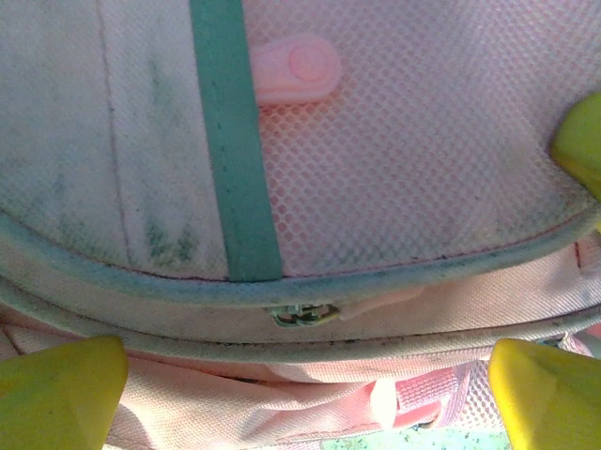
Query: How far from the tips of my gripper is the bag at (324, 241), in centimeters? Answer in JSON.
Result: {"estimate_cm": 3.3}
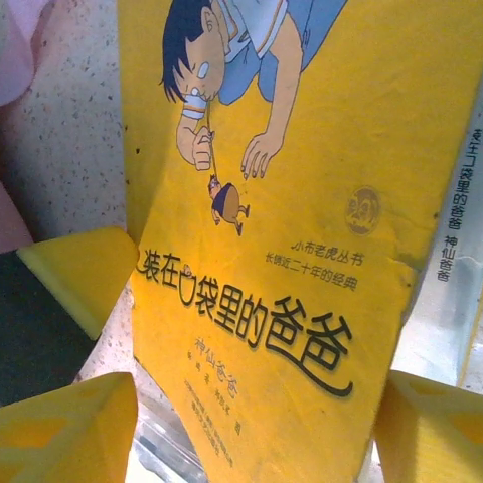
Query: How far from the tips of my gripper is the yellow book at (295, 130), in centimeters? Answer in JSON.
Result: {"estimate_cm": 6.5}
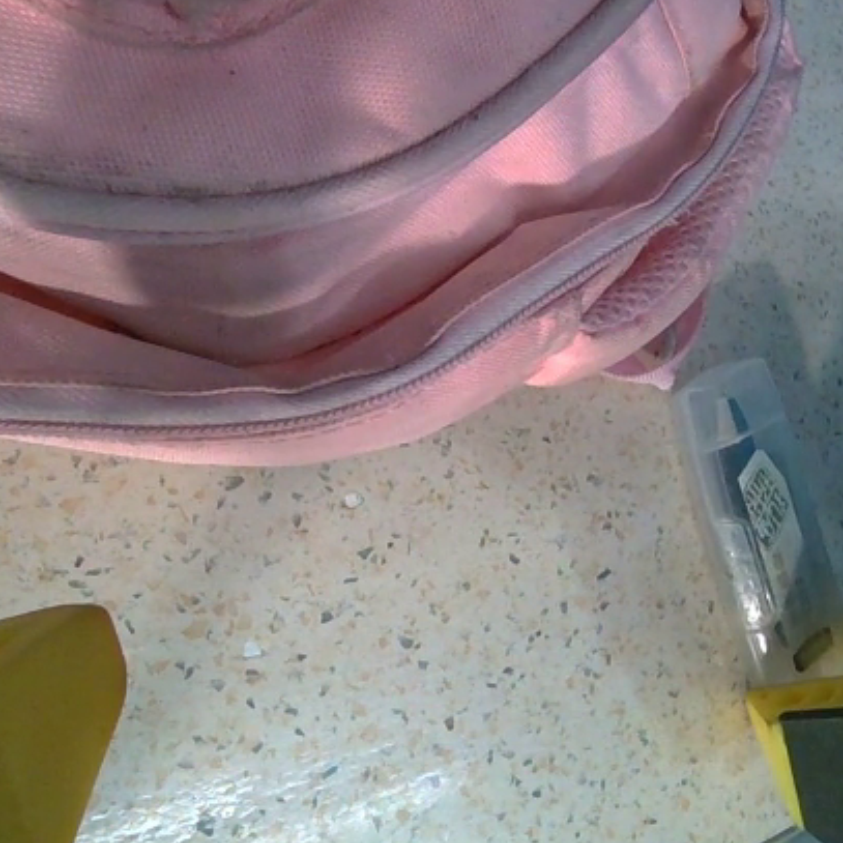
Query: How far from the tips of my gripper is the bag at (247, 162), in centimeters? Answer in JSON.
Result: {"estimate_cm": 7.6}
